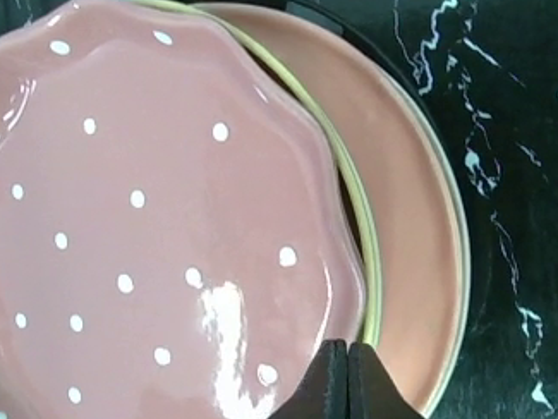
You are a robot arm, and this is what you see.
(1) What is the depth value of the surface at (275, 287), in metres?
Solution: 0.237 metres
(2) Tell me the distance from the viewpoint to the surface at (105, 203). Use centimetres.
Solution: 26.1 centimetres
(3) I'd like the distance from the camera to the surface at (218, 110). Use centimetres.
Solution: 24.0 centimetres
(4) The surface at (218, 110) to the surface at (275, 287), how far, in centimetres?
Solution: 6.4 centimetres
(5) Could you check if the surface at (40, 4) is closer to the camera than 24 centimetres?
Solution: No
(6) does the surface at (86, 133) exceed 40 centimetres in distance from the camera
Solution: No
